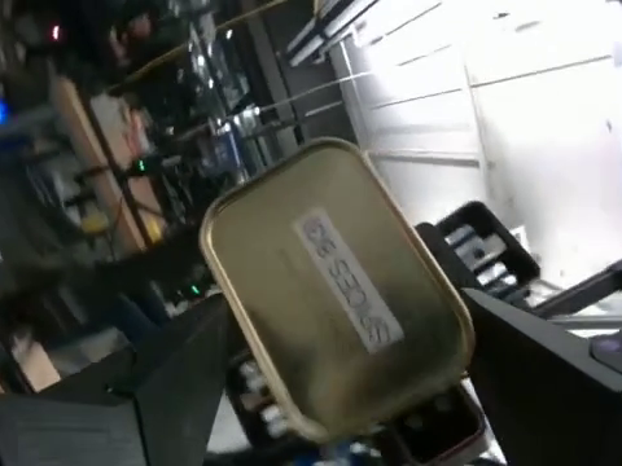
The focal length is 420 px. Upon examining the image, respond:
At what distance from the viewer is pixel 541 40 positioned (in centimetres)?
241.4

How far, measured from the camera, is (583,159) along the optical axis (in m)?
2.465

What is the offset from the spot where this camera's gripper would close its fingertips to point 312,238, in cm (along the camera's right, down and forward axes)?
(-1.0, -1.9, 0.4)

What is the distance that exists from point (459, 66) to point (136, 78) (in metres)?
3.167

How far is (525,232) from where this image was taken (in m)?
3.164

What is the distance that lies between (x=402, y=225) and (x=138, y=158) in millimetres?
2253

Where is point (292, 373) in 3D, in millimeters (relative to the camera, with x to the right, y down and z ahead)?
(-5, 35, 104)

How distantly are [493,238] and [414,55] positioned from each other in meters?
3.852

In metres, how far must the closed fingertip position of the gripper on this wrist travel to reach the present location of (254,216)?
0.037

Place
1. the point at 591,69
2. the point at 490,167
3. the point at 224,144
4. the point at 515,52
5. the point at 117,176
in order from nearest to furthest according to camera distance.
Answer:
the point at 117,176, the point at 591,69, the point at 515,52, the point at 490,167, the point at 224,144

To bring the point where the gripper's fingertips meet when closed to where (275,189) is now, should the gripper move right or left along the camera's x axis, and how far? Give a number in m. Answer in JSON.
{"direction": "left", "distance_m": 0.020}

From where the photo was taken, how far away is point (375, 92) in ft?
15.142

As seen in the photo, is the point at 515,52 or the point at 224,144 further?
the point at 224,144

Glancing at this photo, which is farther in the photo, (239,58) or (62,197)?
(239,58)

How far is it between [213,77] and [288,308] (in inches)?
194.23

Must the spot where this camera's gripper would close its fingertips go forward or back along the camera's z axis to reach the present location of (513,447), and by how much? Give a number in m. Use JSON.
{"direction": "back", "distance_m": 0.029}

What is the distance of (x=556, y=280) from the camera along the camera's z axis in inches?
119.55

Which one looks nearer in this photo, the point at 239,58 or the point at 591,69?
the point at 591,69

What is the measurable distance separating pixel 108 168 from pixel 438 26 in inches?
105.61

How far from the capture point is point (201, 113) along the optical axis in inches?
182.04

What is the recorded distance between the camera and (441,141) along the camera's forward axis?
12.526ft

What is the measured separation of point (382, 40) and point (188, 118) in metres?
2.182

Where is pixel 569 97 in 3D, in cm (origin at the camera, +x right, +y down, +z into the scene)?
(147.8, -77.5, 238.9)

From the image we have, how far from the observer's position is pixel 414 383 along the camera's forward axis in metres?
0.098

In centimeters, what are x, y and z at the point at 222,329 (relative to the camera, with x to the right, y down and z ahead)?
(-2.0, 2.1, 9.3)

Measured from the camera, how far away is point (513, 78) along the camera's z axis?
2.719 meters

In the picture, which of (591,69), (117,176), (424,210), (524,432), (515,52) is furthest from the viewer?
(424,210)
